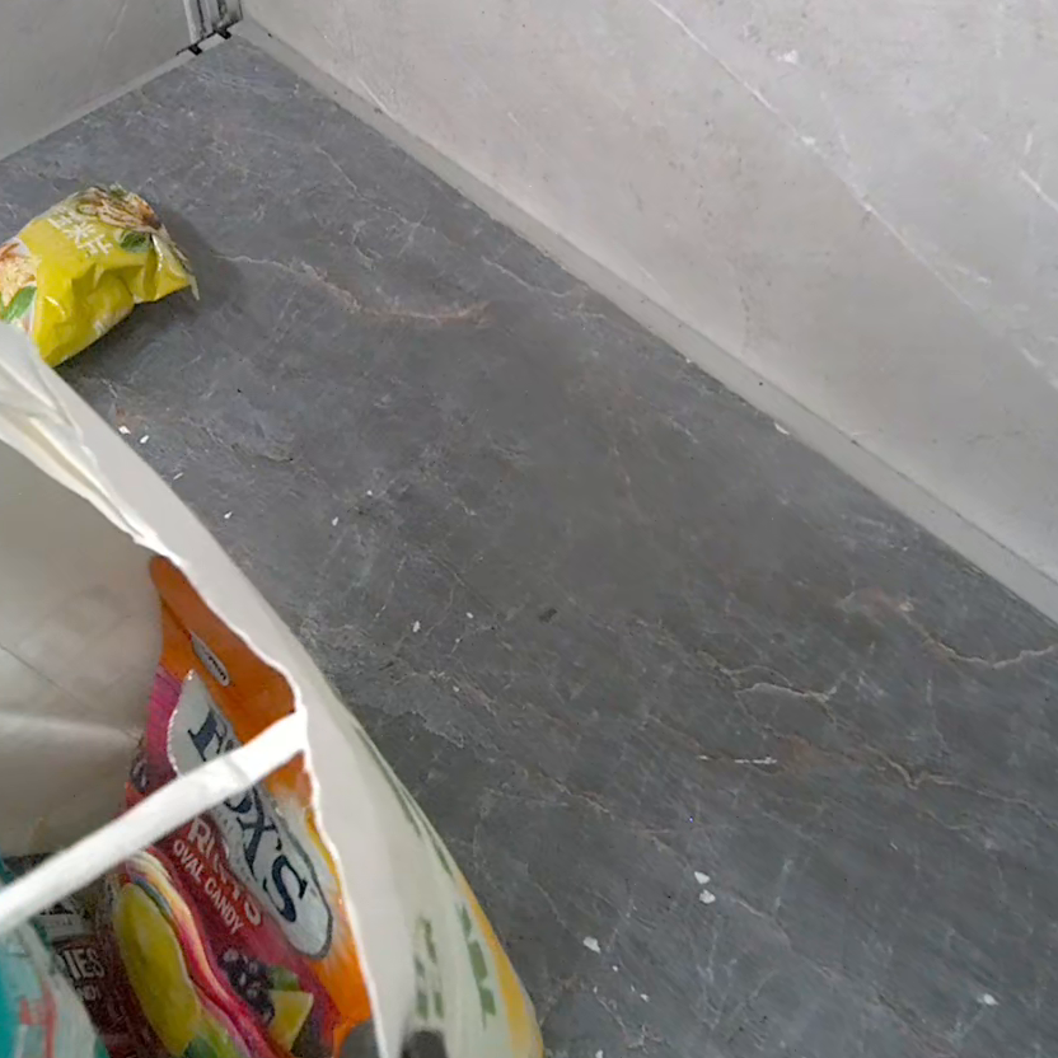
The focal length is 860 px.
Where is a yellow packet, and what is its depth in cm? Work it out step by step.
Pixel: (90, 257)
Opposite edges: (38, 216), (102, 334)
Size in pixels = sqrt((102 - 38)**2 + (334 - 216)**2) = 134 px
Physical size ~ 7.4 cm
Distance = focal length * physical size / size in pixels = 860 * 7.4 / 134 = 47.5 cm
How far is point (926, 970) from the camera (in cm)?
32.8
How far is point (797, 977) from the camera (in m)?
0.33
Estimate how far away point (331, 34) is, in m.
0.63
